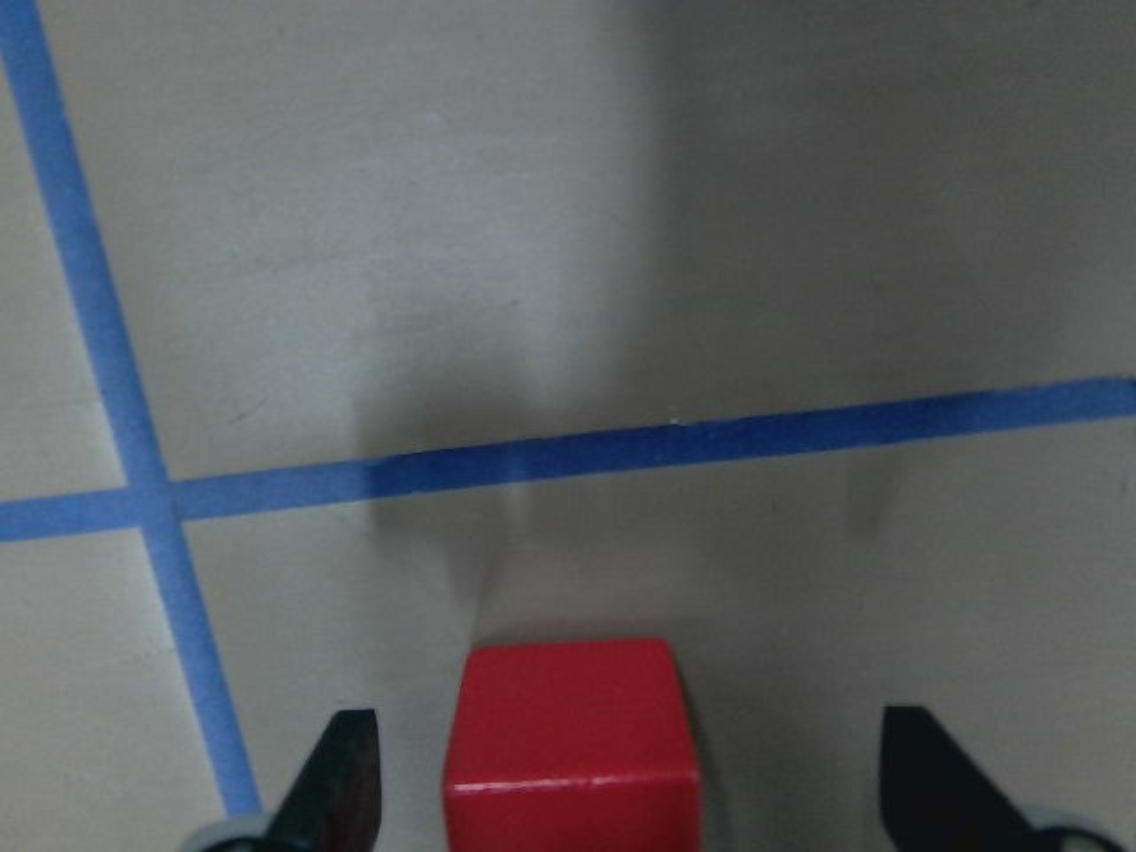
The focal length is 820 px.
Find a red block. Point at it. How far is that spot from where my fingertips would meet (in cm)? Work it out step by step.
Where the fingertips would meet: at (636, 724), depth ≈ 16.0 cm
Red block: at (570, 758), depth ≈ 16.1 cm
Ahead = object depth - fingertip depth = 16.1 - 16.0 = 0.1 cm
Right of the fingertips ≈ -1.3 cm
Down from the fingertips ≈ 0.7 cm
Distance = sqrt(ahead^2 + right^2 + down^2) = sqrt(0.1^2 + (-1.3)^2 + 0.7^2) = 1.5 cm
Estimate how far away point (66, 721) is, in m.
0.21
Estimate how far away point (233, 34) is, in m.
0.16
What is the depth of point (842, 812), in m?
0.21
